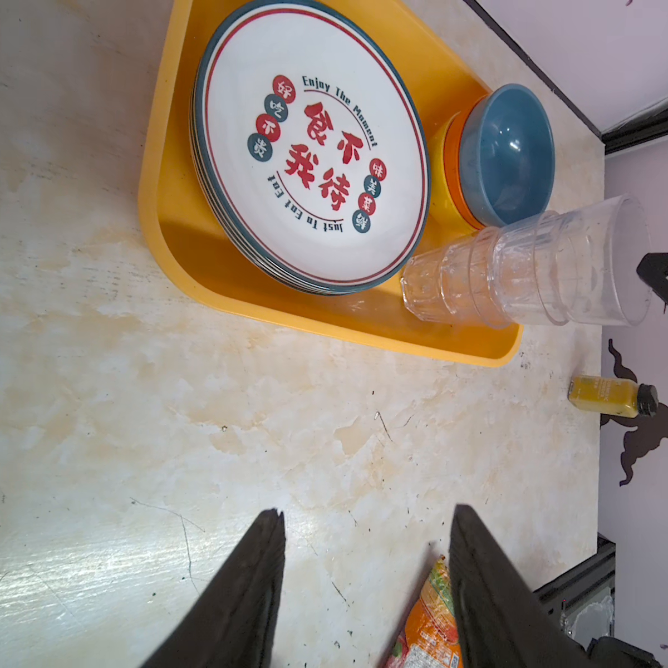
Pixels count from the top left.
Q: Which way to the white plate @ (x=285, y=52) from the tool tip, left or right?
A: left
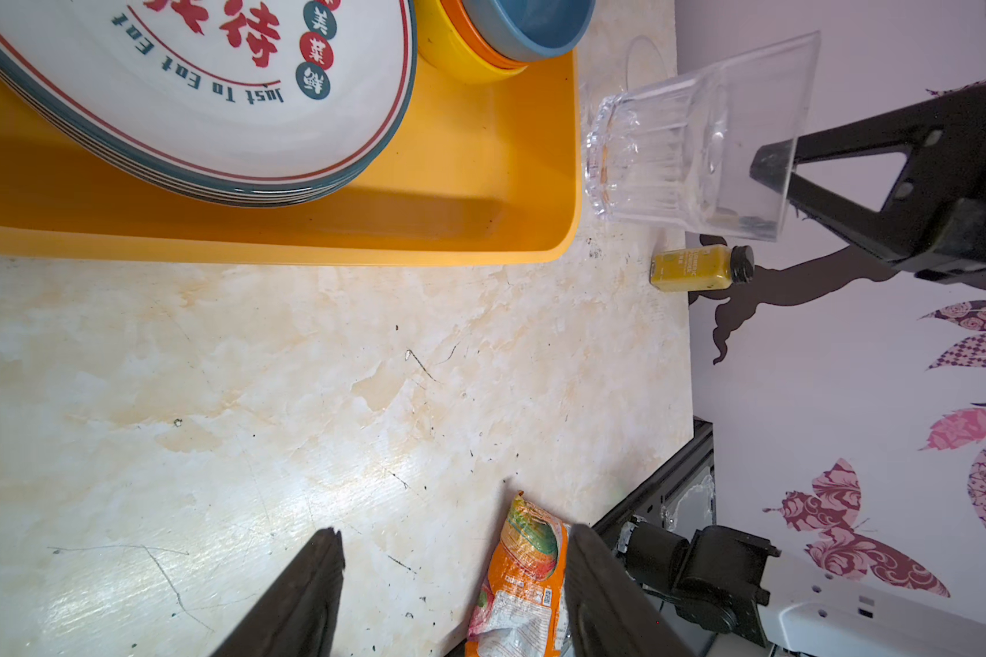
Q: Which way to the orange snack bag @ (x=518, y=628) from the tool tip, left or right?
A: right
